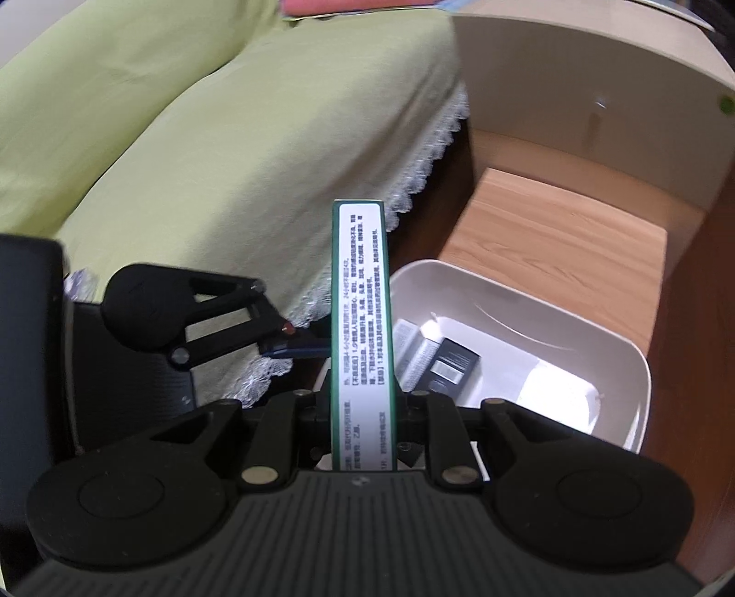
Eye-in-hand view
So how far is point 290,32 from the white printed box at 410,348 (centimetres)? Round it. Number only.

88

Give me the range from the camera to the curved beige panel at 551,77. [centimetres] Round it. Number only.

31

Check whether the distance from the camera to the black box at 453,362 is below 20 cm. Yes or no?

No

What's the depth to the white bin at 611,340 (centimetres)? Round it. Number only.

24

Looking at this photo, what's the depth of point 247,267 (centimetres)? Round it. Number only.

41

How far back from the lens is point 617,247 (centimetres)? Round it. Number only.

37

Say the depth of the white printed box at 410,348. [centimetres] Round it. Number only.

35

